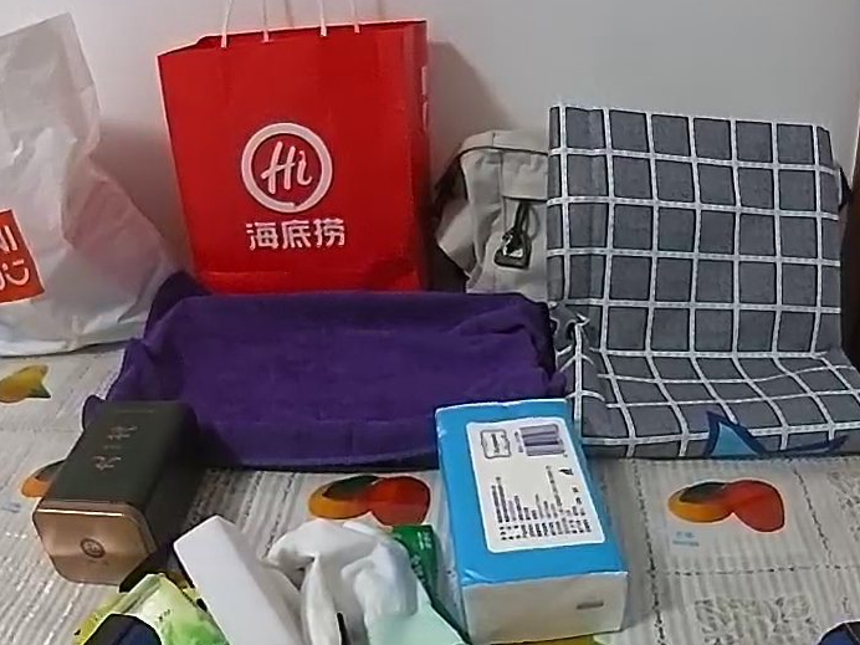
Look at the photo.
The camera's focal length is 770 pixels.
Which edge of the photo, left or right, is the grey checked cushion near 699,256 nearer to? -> Right.
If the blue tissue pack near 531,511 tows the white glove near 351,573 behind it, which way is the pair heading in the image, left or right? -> Right.
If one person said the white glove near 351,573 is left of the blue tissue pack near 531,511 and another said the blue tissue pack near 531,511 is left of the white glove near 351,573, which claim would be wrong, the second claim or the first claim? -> The second claim.
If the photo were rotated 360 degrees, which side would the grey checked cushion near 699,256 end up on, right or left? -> Right.
